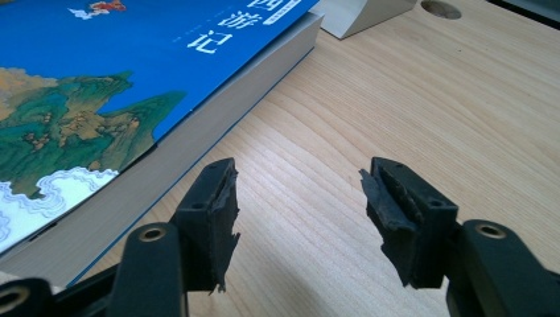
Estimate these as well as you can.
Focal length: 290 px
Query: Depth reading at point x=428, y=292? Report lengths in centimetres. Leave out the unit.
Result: 13.6
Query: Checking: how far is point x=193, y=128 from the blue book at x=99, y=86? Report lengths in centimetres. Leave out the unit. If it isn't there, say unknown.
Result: 5.5
